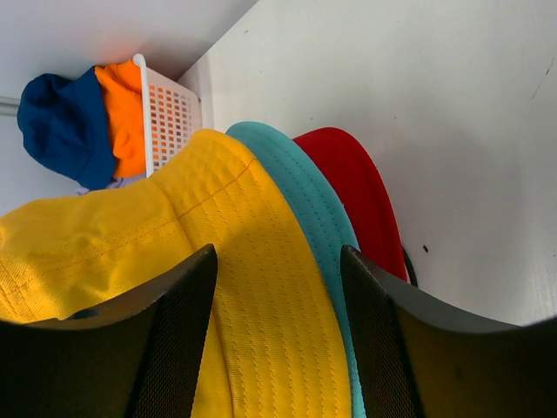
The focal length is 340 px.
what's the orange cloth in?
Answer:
the white basket
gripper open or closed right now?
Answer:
open
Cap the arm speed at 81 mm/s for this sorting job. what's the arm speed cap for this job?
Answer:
81 mm/s
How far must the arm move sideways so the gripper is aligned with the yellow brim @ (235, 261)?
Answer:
left: 19 mm
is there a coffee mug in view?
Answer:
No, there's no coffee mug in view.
